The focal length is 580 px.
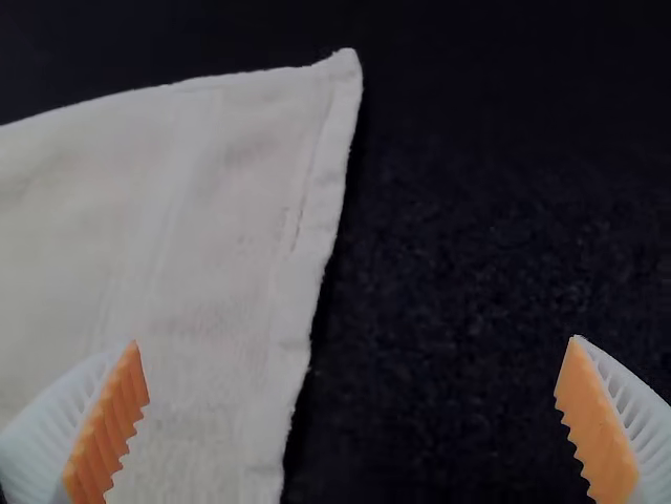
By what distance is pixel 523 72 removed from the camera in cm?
20.6

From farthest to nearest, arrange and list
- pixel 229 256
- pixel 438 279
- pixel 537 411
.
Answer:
pixel 229 256
pixel 438 279
pixel 537 411

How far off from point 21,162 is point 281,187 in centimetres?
17.1

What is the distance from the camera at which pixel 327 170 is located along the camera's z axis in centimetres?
20.6

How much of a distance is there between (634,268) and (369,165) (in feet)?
0.329

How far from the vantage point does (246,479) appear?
16.5 cm

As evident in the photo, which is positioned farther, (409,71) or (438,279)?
(409,71)

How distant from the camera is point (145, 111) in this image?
25.2 centimetres

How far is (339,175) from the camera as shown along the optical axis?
0.203m

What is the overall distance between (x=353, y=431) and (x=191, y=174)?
0.400 ft

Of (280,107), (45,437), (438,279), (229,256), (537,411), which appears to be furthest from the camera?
(280,107)

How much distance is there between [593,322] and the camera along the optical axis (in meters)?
0.160

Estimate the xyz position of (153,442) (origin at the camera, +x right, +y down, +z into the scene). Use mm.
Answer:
(-64, 61, 179)

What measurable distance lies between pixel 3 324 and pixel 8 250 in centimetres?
4.1

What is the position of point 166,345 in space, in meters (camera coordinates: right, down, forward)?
(-0.062, 0.029, 0.194)

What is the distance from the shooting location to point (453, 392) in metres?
0.163

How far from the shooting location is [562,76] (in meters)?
0.202

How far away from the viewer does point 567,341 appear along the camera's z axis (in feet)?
0.524

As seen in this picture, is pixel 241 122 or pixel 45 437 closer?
pixel 45 437

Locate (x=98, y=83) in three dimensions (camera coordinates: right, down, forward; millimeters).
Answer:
(-136, -99, 280)

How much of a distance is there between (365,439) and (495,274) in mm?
64

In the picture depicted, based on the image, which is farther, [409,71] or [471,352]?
[409,71]

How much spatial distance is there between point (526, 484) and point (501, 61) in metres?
0.158
